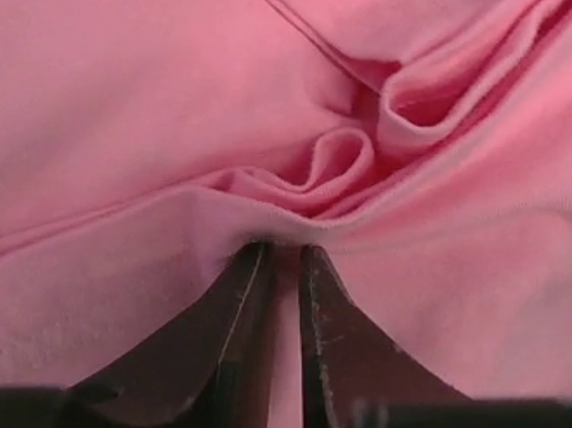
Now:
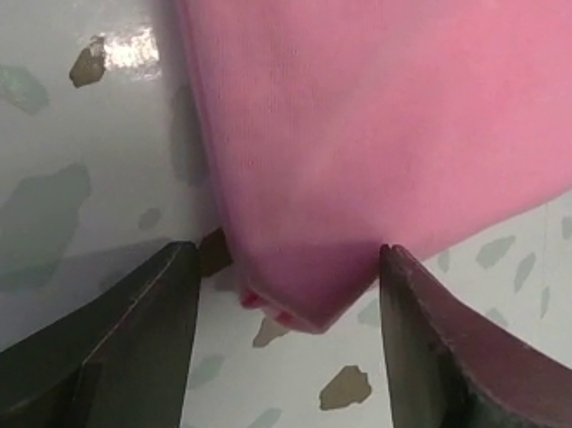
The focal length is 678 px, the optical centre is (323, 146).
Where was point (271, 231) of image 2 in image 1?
out of view
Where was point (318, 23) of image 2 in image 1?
out of view
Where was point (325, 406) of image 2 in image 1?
out of view
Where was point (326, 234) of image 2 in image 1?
out of view
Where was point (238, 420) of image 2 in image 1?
out of view
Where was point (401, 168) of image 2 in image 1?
out of view
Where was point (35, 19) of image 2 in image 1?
out of view
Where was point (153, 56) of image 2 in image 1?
out of view
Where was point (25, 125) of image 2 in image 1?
out of view
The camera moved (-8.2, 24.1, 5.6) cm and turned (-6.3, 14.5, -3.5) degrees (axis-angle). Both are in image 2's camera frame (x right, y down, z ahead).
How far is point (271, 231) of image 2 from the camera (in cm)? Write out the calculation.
Same point in image 1: out of view, so can't triangulate
Depth ≈ 14.3 cm
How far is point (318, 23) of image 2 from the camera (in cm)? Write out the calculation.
Same point in image 1: out of view, so can't triangulate
Depth ≈ 13.4 cm
